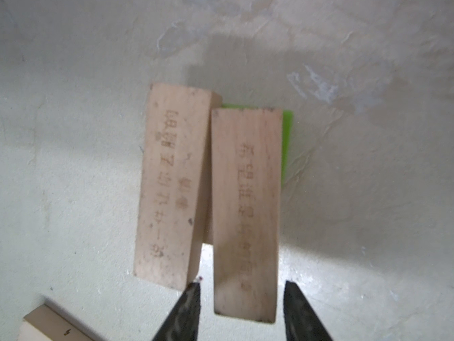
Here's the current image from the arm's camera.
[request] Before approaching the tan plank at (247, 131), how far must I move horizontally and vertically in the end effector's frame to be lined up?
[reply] Right by 0.1 in / up by 2.5 in.
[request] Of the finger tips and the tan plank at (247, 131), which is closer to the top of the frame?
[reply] The tan plank at (247, 131).
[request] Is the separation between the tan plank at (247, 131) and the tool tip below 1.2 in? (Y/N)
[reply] N.
